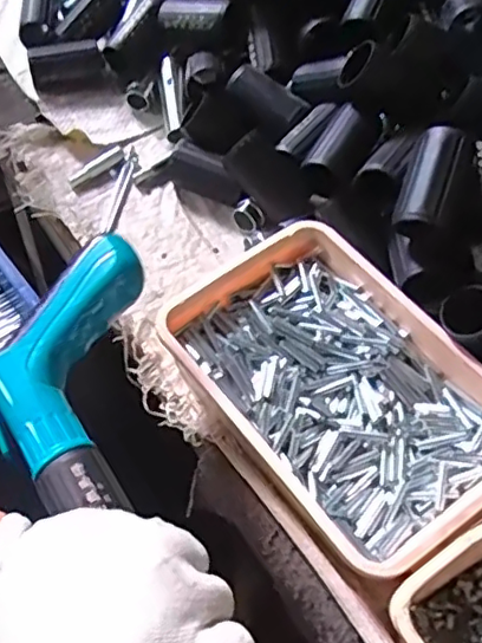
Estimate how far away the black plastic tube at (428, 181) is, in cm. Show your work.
Edges: (447, 126), (410, 237)
Real size ≈ 7.0 cm
Size in the image = √((447 − 410)² + (237 − 126)²) = 117 px
Focal length ≈ 660 px
Distance from the camera = focal length × real size ÷ size in the image = 660 × 7.0 ÷ 117 = 39.5 cm
